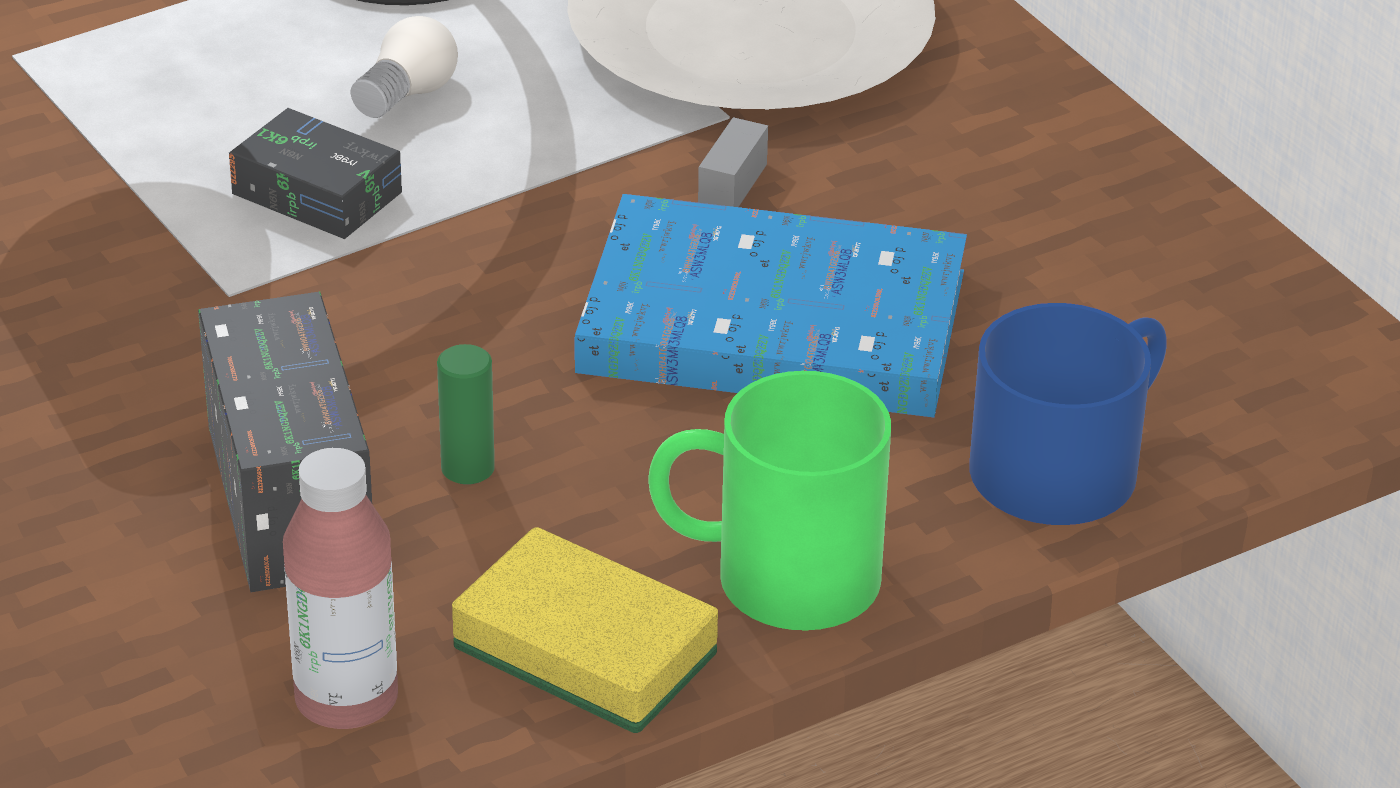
> Check whether the width of the mug near x=792, y=518 is under 0.16ft.
(a) No
(b) Yes
a
> Which is nearer to us in this shot, the block near x=733, y=163 or the mug near x=792, y=518?
(a) the block
(b) the mug
b
